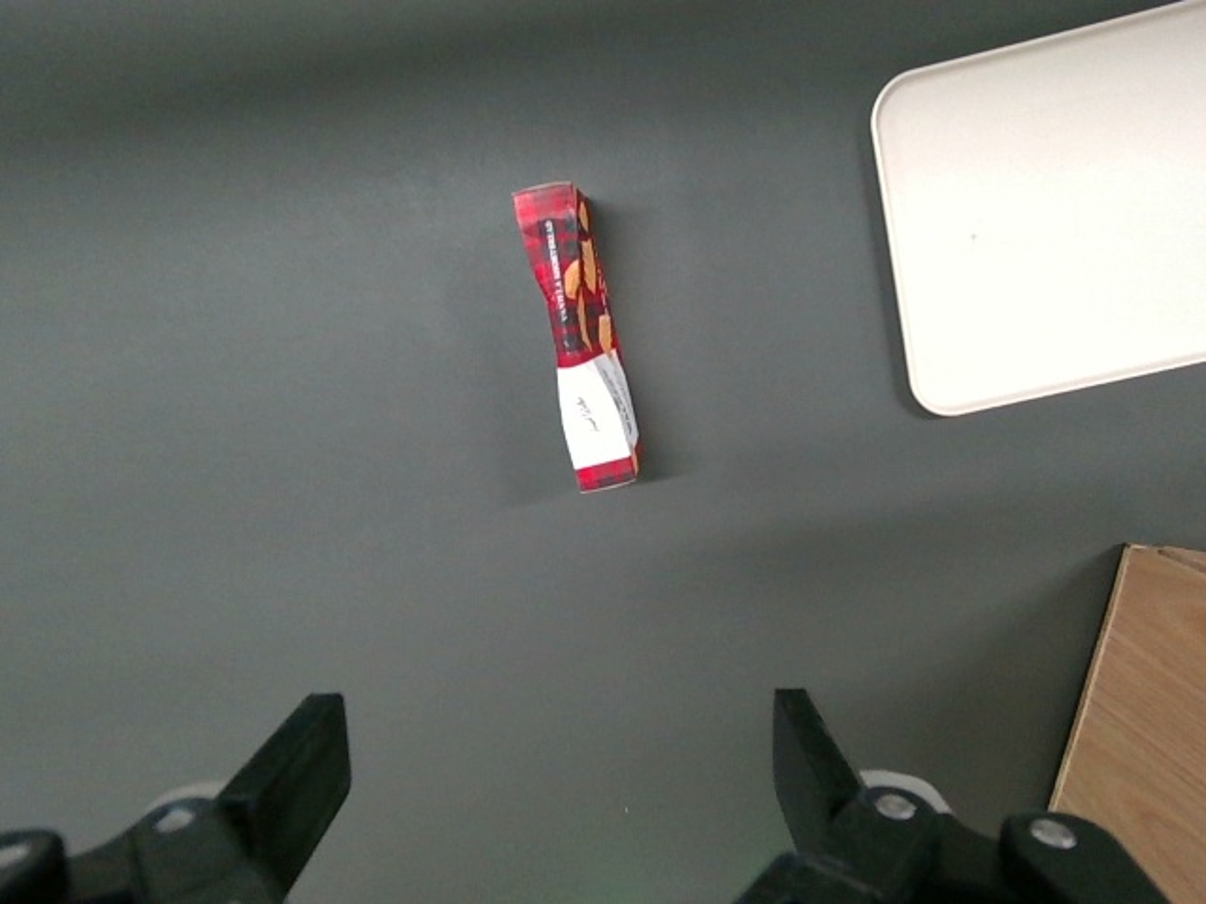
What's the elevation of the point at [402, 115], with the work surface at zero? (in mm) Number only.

0

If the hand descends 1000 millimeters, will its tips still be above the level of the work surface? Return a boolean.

False

